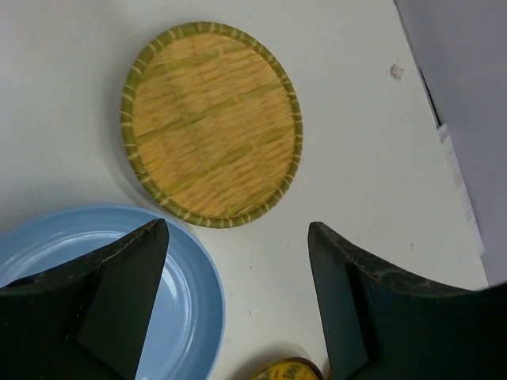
Operator: What is the distance that the fingertips are from the blue plate @ (186,301), in m?
Robot: around 0.158 m
Operator: Does aligning the hand with the woven plate @ (211,123) involve moving right?
Robot: nope
Operator: How far is the woven plate @ (211,123) beyond where the jaws currently end, along the gripper axis, in m?
Robot: around 0.146 m
